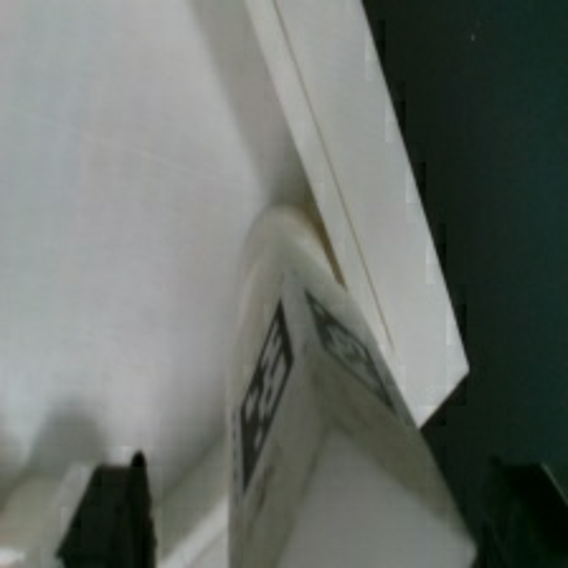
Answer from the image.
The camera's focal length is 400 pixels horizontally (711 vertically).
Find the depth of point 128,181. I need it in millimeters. 141 mm.
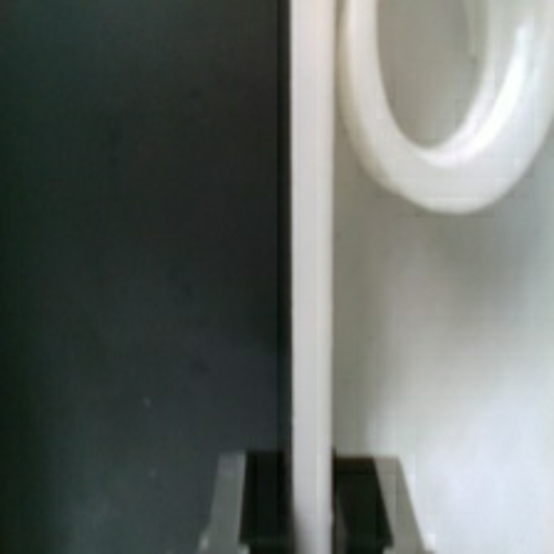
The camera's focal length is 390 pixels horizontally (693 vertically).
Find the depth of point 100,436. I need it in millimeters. 117 mm.
